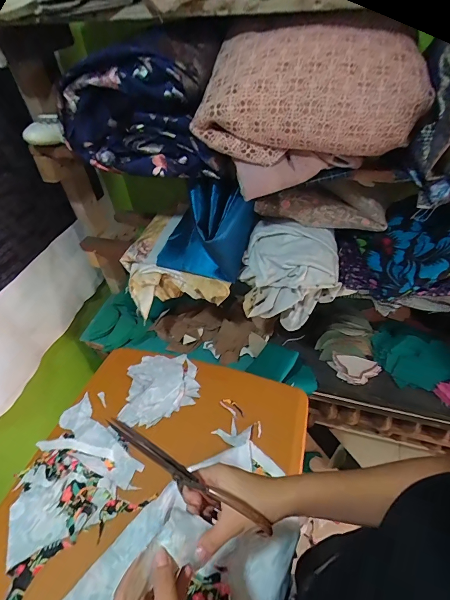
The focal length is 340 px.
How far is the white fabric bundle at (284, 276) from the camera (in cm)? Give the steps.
Edges: (290, 221), (290, 331)
Real size: about 22.3 cm
Apparent size = 331 - 221 = 110 px
Depth = focal length * real size / apparent size = 340 * 22.3 / 110 = 68.9 cm
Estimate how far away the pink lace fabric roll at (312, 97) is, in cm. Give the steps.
Edges: (193, 116), (435, 94)
Real size: about 36.5 cm
Apparent size = sqrt((435 - 193)^2 + (116 - 94)^2) = 243 px
Depth = focal length * real size / apparent size = 340 * 36.5 / 243 = 51.1 cm
